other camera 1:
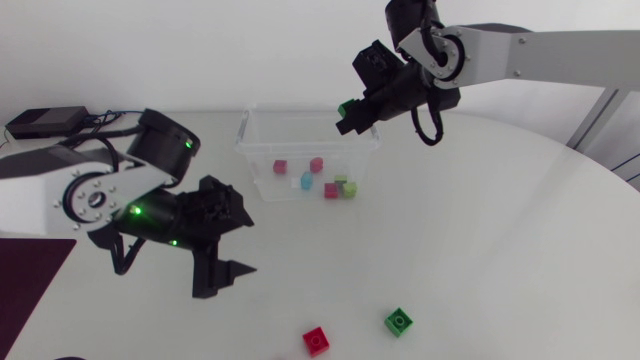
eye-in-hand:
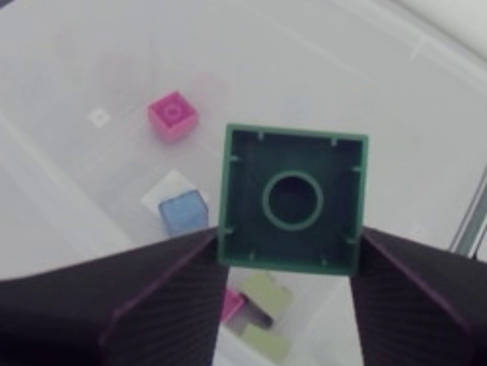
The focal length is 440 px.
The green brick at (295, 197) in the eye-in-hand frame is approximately 3.1 centimetres in width.
